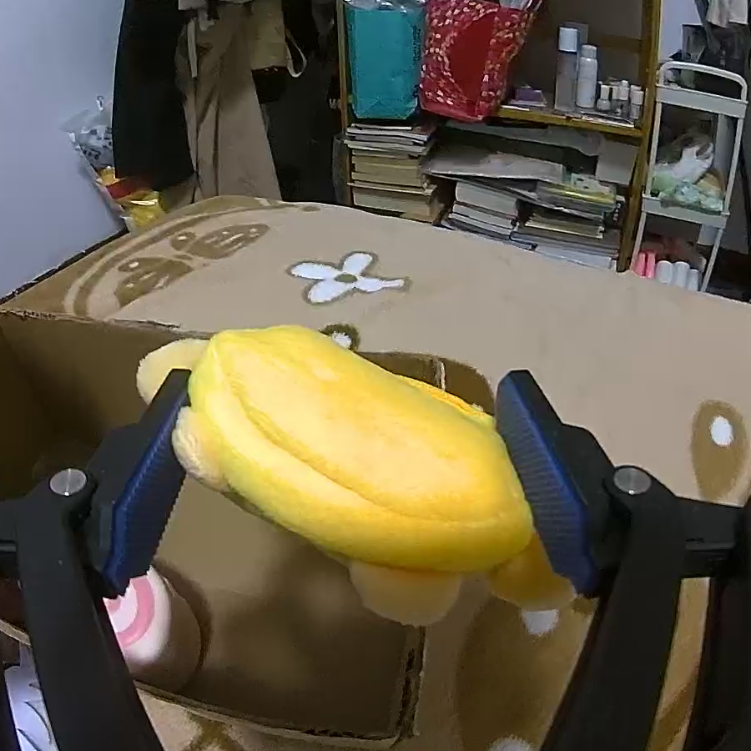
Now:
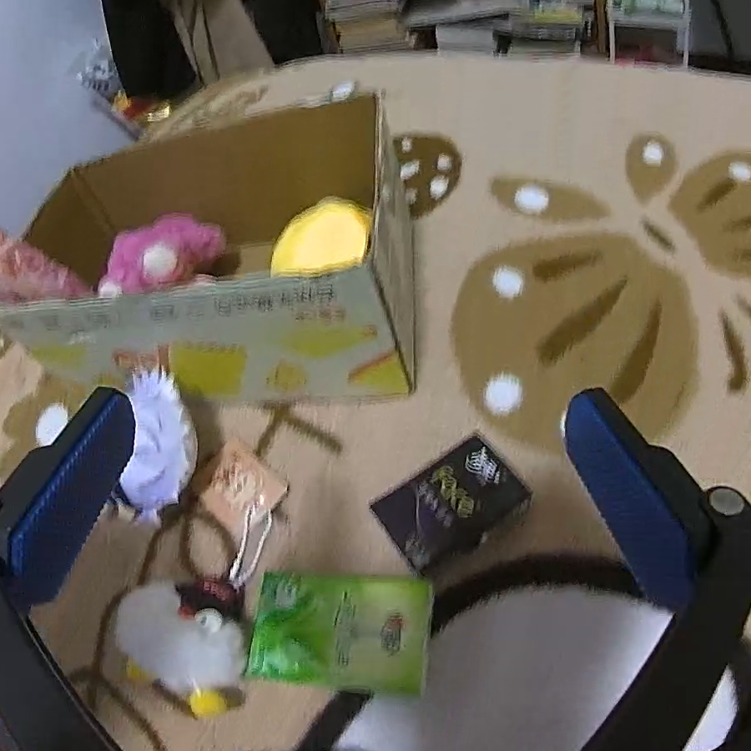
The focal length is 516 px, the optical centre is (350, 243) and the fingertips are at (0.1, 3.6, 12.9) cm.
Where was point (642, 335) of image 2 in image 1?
[687, 682]
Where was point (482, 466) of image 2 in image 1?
out of view
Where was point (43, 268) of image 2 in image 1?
out of view
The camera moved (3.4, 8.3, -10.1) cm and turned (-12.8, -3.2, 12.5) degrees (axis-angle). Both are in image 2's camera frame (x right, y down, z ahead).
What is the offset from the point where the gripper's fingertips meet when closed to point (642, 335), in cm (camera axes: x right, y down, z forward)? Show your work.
Match in image 1: (687, 682)
Lens distortion: too large to triangulate
Depth ≈ 26.0 cm
Right of the camera ≈ 16.9 cm
Down from the camera ≈ 5.3 cm
From the fingertips = (right, down, depth) − fingertips = (16.9, 5.3, 26.0) − (0.1, 3.6, 12.9) = (16.8, 1.7, 13.1) cm
Would closing now pinch that exact spot? no
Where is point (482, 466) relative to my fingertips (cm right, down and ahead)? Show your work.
Match in image 1: out of view, so can't triangulate
Depth ≈ 21.7 cm
Right of the camera ≈ 6.1 cm
Down from the camera ≈ 10.3 cm
From the fingertips = (right, down, depth) − fingertips = (6.1, 10.3, 21.7) − (0.1, 3.6, 12.9) = (6.0, 6.7, 8.8) cm
Would closing now pinch that exact spot? no
